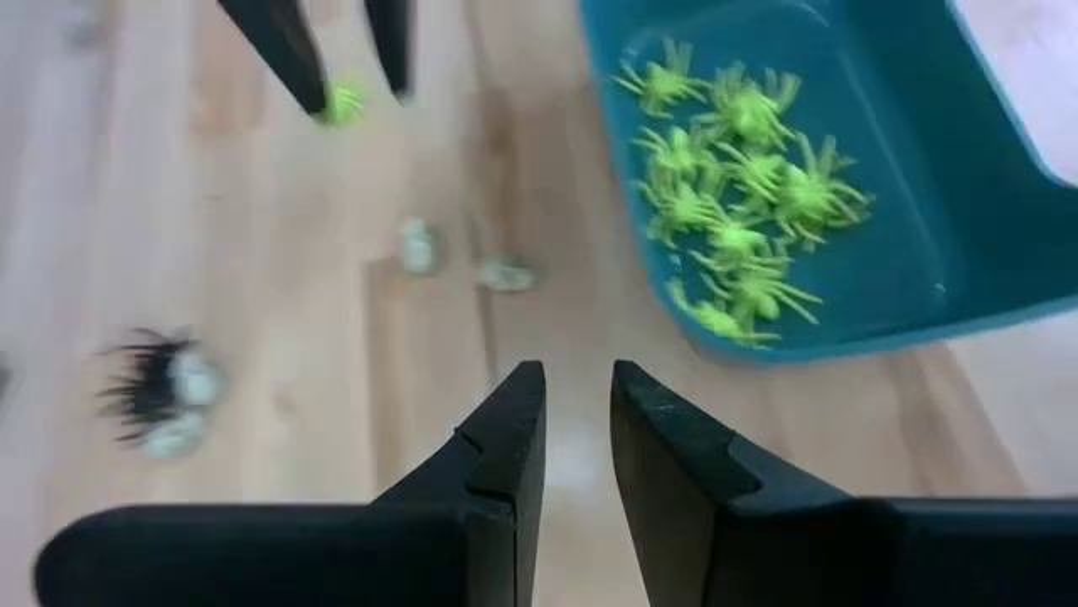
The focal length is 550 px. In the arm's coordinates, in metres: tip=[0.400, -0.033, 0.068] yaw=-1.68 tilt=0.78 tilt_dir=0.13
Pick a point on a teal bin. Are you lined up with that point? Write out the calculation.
Teal bin: at (952, 267)
Where the gripper would land, going straight down: (620, 439)
Error right in the picture: about 0.100 m
Error up in the picture: about 0.044 m
Picture right, in the arm's axes = (cos(yaw), sin(yaw)) = (cos(-1.68), sin(-1.68)) = (-0.109, -0.994)
Picture up, in the arm's axes = (-sin(yaw), cos(yaw)) = (0.994, -0.109)
Move = error right * picture right + error up * picture up = 0.100 * (-0.109, -0.994) + 0.044 * (0.994, -0.109) = (0.033, -0.104) m
New position = tip + move = (0.400, -0.033) + (0.033, -0.104) = (0.433, -0.137) m
Length of the move = sqrt(0.033^2 + (-0.104)^2) = 0.109 m
Lined up (within 0.02 m)? 0.109 >= 0.02, so no
